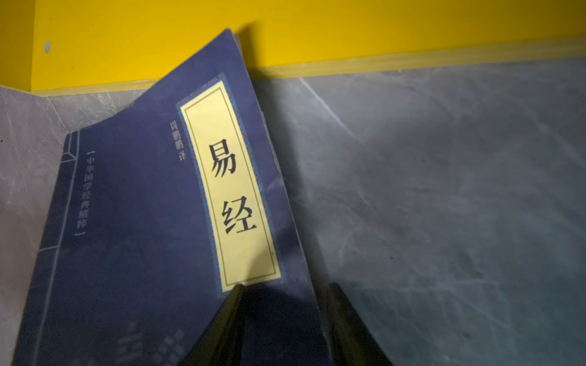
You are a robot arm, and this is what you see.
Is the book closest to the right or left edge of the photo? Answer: Left.
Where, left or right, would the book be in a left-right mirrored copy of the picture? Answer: Right.
